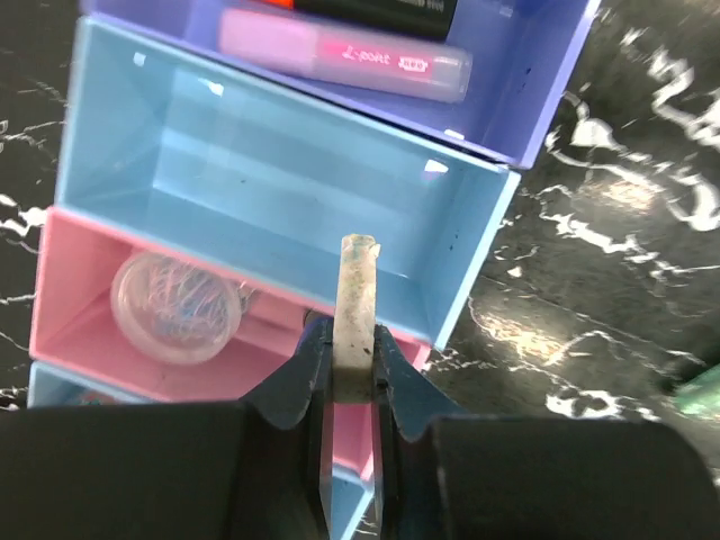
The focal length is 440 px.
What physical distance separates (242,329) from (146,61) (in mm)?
148

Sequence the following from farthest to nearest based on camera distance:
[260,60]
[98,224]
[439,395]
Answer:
1. [260,60]
2. [98,224]
3. [439,395]

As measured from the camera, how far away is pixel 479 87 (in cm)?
21.5

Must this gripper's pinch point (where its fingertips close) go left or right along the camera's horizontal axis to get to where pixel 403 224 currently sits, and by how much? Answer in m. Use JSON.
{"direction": "right", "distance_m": 0.024}

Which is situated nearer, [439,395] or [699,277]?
[439,395]

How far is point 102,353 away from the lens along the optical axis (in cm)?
21.1

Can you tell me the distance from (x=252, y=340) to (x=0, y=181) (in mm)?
171

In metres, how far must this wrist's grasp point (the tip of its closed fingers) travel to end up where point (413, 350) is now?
0.04

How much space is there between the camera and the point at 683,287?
0.793 feet

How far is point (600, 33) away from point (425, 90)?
3.55 inches

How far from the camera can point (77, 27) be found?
0.22m

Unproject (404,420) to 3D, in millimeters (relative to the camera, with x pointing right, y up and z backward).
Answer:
(7, -24, -71)

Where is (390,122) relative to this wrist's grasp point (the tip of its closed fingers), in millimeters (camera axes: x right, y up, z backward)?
(13, 75, -12)

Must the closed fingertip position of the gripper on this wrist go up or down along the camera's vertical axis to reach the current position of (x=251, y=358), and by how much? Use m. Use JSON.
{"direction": "down", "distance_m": 0.029}

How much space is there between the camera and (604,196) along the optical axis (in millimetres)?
230

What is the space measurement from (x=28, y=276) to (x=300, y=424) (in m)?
0.28

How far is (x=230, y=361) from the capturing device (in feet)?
0.80

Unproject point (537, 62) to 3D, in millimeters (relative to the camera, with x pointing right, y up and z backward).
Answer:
(69, 84, -172)

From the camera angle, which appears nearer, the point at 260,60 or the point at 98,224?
the point at 98,224

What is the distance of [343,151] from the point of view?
22.8cm

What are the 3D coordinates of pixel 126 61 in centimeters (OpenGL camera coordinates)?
(-9.7, 8.8, -18.0)

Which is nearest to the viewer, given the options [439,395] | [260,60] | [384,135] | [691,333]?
[439,395]

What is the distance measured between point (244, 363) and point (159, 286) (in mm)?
73

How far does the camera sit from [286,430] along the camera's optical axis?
60 mm

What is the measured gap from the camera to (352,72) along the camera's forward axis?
200 mm

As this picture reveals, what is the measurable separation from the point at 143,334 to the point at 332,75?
5.92 inches

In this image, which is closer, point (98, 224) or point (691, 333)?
point (98, 224)
